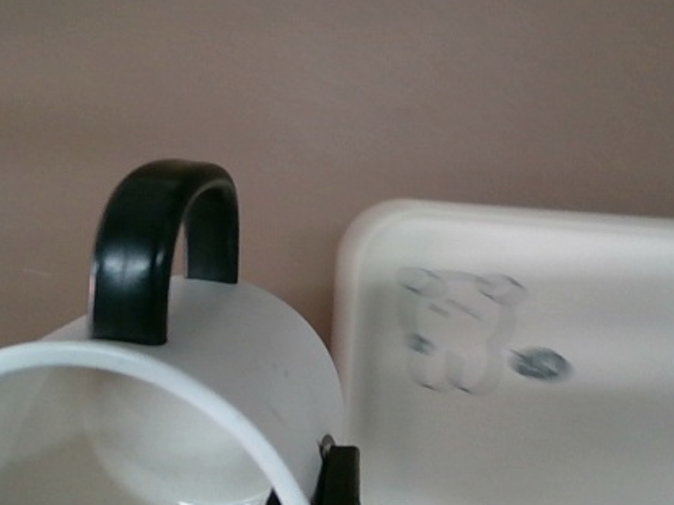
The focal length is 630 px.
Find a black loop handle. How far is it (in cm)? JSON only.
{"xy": [170, 193], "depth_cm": 14.2}
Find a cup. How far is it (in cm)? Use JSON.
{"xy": [4, 486], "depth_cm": 17.3}
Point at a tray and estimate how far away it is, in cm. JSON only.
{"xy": [637, 399], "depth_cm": 32.2}
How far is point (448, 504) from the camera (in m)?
0.339
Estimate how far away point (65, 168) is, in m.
0.351
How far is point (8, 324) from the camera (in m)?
0.366
